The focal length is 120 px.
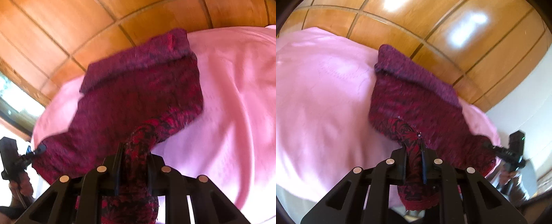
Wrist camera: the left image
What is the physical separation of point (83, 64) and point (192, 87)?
725mm

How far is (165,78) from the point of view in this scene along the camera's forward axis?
0.810 feet

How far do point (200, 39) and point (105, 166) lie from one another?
0.440 meters

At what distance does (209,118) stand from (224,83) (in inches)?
3.12

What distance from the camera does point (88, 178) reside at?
6.3 centimetres

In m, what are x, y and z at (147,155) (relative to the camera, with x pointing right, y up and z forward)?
(0.008, -0.035, 0.097)

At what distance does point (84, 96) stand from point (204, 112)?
0.393m

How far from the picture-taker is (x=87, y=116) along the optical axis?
328 millimetres

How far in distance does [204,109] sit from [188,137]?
0.054 meters

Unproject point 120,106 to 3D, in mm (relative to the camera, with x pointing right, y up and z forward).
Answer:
(-39, 12, 273)

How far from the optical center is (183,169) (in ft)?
0.495

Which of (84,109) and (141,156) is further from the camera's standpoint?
(84,109)

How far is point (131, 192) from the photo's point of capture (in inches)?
3.20

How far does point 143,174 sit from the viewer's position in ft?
0.285

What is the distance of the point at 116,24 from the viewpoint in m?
0.463

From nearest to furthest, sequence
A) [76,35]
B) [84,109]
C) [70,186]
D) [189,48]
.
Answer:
[70,186] → [189,48] → [84,109] → [76,35]

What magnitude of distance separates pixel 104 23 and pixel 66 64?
43.6 cm

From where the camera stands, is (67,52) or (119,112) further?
(67,52)

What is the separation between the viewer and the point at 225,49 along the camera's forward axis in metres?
0.236

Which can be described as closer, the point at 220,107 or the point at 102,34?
the point at 220,107

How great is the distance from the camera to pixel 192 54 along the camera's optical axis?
23.8 centimetres

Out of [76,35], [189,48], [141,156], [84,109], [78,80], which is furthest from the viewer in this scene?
[78,80]

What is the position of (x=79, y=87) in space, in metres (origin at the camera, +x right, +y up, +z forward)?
(-0.343, 0.150, 0.660)
